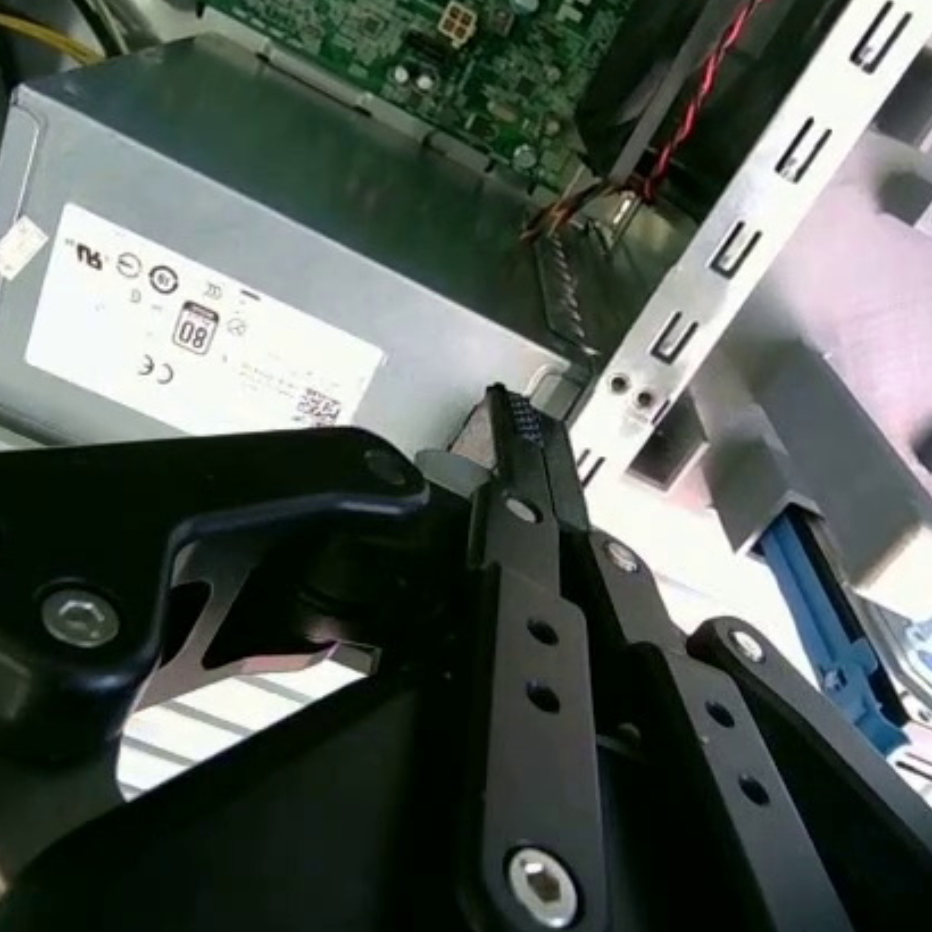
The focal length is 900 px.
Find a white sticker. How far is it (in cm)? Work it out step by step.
Position in the image: (139, 323)
Opposite edges: (45, 281), (351, 422)
Apparent size = √((351 - 45)² + (422 - 281)²) = 337 px
Physical size ≈ 7.7 cm
Depth = focal length · physical size / apparent size = 900 · 7.7 / 337 = 20.6 cm
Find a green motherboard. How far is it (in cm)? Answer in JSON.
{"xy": [487, 51], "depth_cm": 30.3}
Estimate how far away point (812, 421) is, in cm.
33.1
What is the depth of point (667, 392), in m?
0.200
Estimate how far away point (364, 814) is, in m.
0.073
